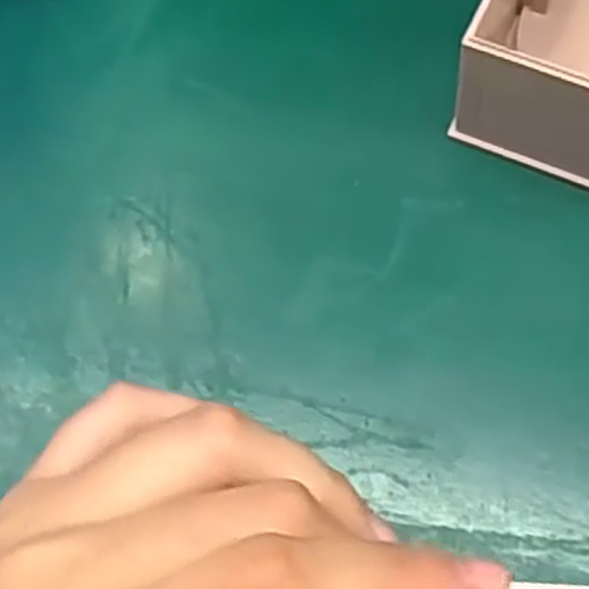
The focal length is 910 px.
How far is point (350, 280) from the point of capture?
270 mm

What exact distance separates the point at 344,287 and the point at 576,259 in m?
0.07

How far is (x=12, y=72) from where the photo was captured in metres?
0.31

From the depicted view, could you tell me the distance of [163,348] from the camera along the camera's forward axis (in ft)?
0.89

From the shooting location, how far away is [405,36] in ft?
0.96

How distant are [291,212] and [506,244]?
6.6 cm

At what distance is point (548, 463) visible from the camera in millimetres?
247

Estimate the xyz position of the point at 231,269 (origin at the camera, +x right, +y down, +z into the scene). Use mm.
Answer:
(-19, -7, 274)

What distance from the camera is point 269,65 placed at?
0.29m

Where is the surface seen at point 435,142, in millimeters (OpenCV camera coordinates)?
(44, -47, 282)

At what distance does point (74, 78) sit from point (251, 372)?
121 millimetres

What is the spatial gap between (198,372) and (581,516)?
111mm

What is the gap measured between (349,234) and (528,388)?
69mm

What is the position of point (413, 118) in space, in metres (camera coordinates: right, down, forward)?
(0.037, -0.055, 0.284)

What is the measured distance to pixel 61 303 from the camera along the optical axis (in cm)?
28.5

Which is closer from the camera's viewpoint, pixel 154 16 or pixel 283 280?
pixel 283 280

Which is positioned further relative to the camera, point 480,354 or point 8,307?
point 8,307

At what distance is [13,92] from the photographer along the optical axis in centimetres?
31.0

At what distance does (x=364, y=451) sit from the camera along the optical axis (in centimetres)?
25.3

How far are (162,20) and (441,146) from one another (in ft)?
0.34

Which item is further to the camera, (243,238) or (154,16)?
(154,16)
